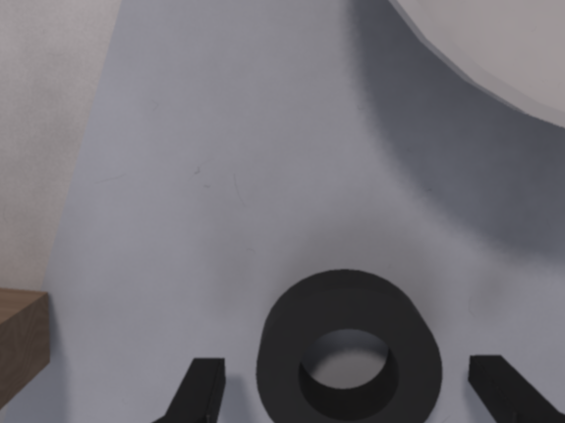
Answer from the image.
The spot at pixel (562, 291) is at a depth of 16 cm.
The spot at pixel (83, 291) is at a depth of 17 cm.
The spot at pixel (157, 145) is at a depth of 16 cm.
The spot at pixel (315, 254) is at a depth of 16 cm.
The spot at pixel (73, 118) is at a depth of 16 cm.
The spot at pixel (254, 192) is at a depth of 16 cm.
